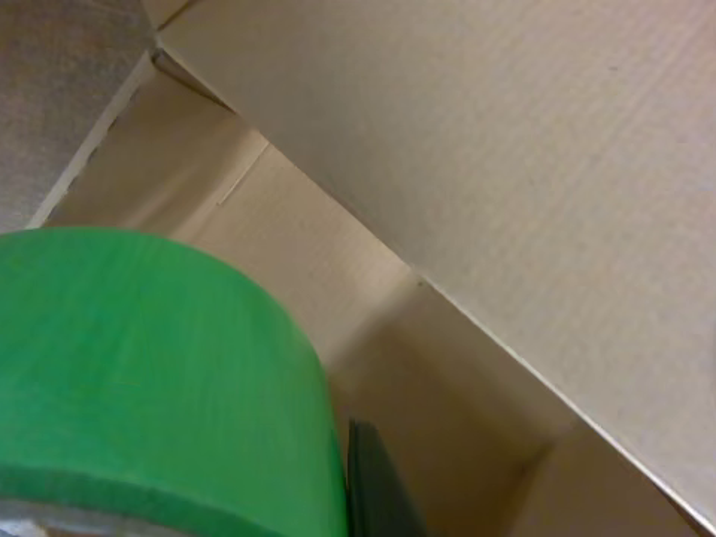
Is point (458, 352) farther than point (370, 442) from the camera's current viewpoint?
Yes

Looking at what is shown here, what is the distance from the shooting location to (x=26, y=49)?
8.96 inches

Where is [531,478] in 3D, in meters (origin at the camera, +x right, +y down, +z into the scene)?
(0.072, 0.087, 0.205)

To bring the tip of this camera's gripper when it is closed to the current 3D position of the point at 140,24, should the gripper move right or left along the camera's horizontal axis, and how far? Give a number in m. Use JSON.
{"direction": "left", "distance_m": 0.095}

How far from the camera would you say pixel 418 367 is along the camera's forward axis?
21.8 cm

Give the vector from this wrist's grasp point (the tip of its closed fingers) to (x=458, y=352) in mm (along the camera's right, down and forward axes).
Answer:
(50, 2, 119)

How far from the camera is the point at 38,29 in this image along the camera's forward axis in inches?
8.88

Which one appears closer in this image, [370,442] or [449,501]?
[370,442]

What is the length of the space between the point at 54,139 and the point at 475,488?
10.14 inches

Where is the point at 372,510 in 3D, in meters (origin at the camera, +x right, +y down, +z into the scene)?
(0.002, 0.031, 0.061)

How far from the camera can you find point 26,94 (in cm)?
23.0

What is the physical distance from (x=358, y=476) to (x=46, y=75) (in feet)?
0.832

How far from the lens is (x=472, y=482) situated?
0.211m

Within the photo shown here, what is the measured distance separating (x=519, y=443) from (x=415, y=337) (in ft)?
0.201

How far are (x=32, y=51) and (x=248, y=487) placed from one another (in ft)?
0.864

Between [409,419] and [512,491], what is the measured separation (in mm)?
51

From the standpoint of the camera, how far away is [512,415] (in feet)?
0.682

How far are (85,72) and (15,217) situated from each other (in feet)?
0.274

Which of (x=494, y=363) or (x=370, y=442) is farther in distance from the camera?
(x=494, y=363)

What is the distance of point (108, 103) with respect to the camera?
0.223 m

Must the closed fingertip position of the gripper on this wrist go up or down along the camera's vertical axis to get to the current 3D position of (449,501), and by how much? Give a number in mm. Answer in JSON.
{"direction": "down", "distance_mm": 67}

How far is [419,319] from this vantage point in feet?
0.708

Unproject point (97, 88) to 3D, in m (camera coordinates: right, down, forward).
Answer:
(-0.126, -0.087, 0.225)

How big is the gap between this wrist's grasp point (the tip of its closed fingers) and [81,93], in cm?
22.0

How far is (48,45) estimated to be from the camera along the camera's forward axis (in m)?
0.226
